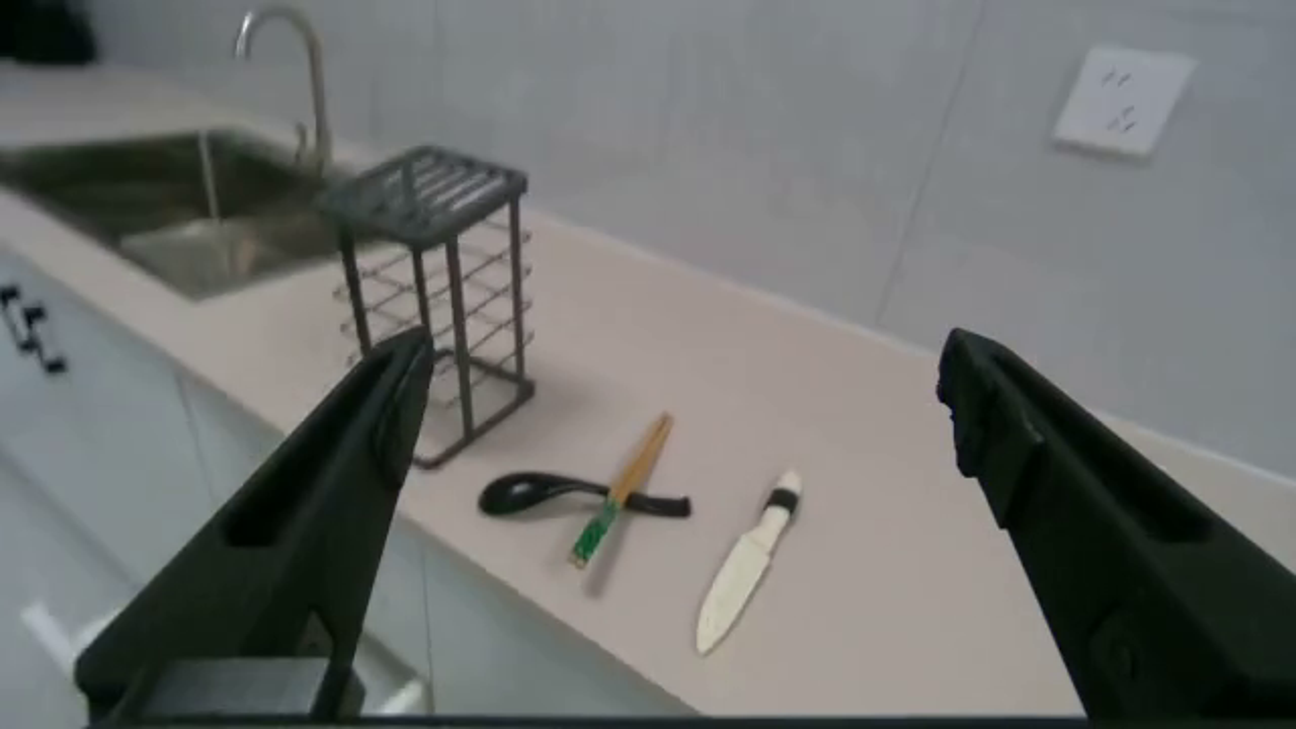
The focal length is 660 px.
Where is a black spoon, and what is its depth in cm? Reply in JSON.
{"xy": [547, 493], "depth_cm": 50.3}
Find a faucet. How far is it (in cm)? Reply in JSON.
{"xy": [318, 98], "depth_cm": 106.8}
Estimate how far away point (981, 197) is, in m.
0.757
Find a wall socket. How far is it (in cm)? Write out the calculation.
Pixel: (1118, 102)
Endpoints: (1073, 79), (1166, 119)
Size in pixels = sqrt((1166 - 1073)**2 + (119 - 79)**2) = 101 px
Real size ~ 9.6 cm
Distance from the camera = focal length * real size / size in pixels = 660 * 9.6 / 101 = 62.7 cm
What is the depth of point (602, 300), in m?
0.837
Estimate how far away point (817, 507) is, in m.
0.558
